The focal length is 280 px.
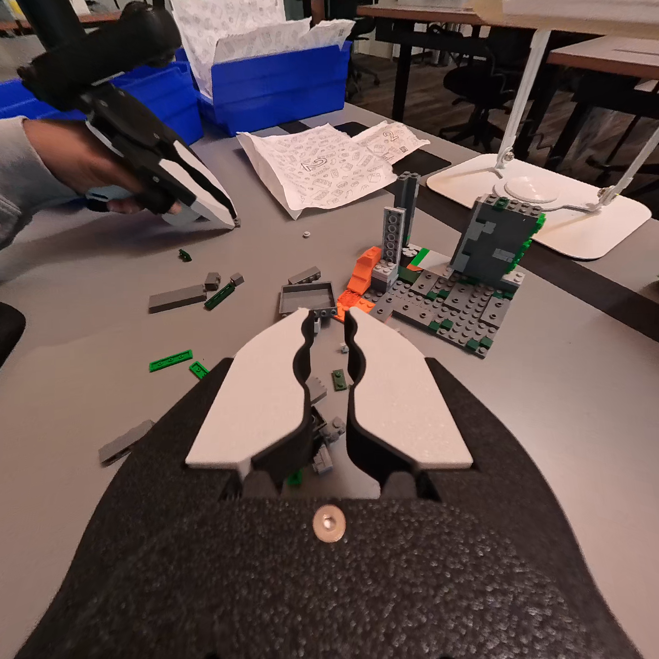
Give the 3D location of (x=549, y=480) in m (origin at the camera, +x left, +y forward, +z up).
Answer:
(-0.131, 0.164, -0.090)

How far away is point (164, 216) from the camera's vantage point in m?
0.305

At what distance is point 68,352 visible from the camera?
23.2cm

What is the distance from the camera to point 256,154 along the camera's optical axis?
0.403 metres

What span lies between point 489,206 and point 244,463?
0.246 m

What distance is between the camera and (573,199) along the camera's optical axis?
339 mm

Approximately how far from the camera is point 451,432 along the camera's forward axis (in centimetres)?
7.0

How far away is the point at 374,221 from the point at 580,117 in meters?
1.746

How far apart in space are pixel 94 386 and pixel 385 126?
0.542 meters

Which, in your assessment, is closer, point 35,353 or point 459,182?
point 35,353

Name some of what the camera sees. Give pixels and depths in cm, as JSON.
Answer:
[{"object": "blue bins", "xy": [278, 82], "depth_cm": 49.8}, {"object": "dark wall", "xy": [496, 239], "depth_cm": 22.9}]

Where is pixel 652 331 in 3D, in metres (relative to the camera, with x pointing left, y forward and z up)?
(-0.266, 0.227, -0.002)

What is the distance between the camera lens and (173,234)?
33.4 cm

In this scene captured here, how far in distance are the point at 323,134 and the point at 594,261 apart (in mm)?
443

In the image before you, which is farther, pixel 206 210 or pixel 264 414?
pixel 206 210

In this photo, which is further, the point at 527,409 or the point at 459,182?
the point at 459,182

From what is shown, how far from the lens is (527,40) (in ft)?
3.891

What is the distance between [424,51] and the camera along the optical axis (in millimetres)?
4116
